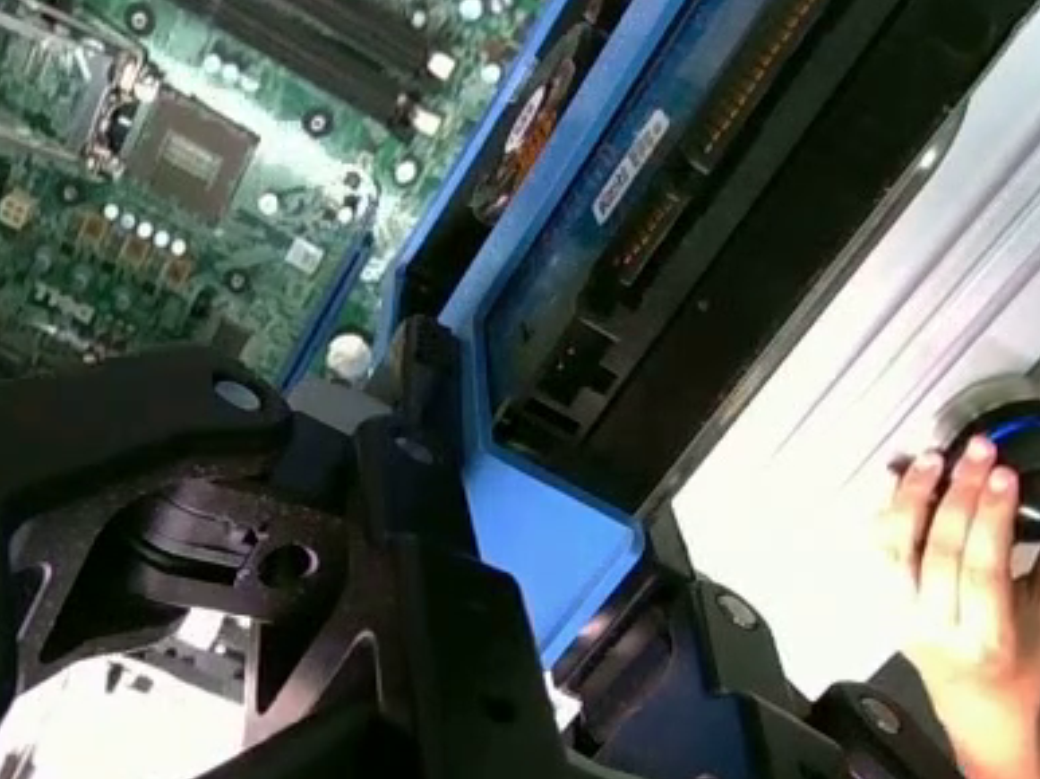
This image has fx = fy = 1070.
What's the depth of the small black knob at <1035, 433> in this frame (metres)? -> 0.464m
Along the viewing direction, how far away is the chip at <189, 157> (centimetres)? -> 42.1cm
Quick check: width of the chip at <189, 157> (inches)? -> 1.6in
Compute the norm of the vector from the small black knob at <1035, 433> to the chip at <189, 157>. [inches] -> 14.9in
